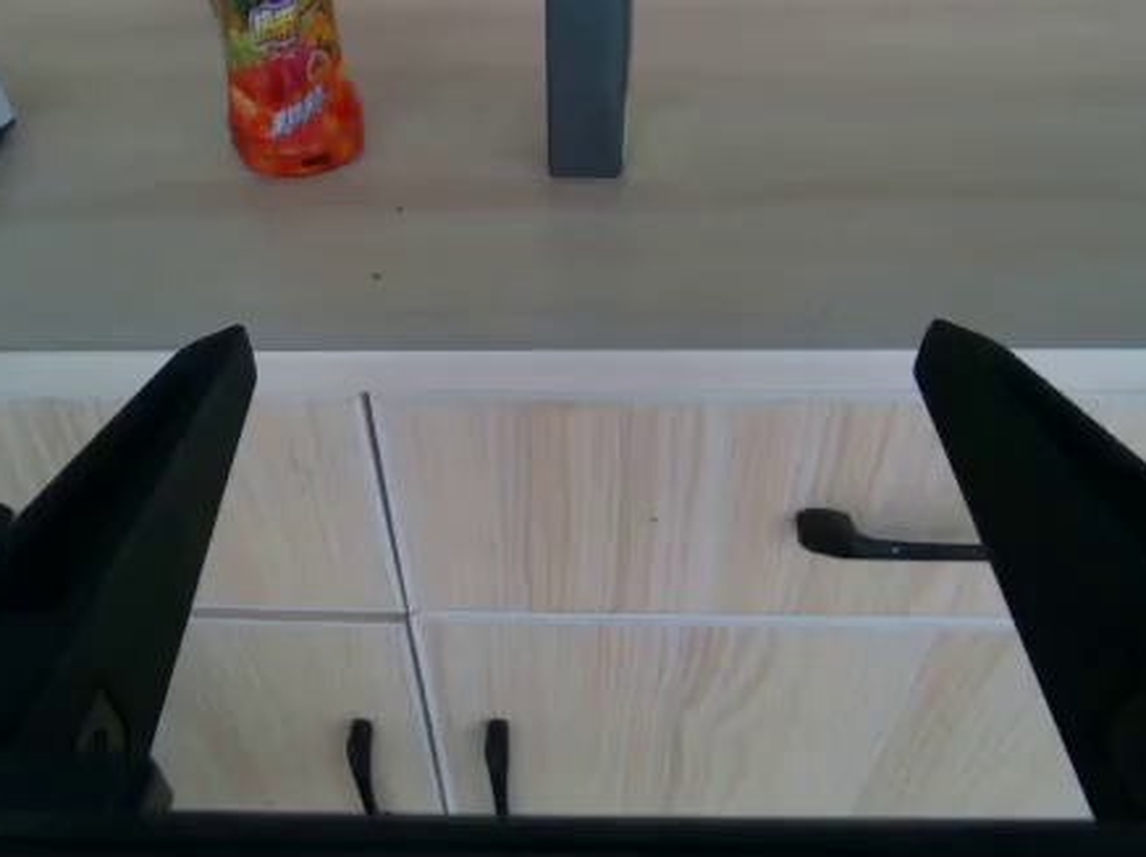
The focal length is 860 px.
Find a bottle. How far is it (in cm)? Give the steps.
Position in the image: (297, 108)
Endpoints: (225, 48), (337, 34)
Apparent span = sqrt((337 - 225)**2 + (48 - 34)**2) = 113 px
Physical span ~ 4.8 cm
Distance from the camera = focal length * physical span / apparent span = 860 * 4.8 / 113 = 36.5 cm
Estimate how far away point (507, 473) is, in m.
0.35
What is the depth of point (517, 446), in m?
0.34
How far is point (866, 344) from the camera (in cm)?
30.9
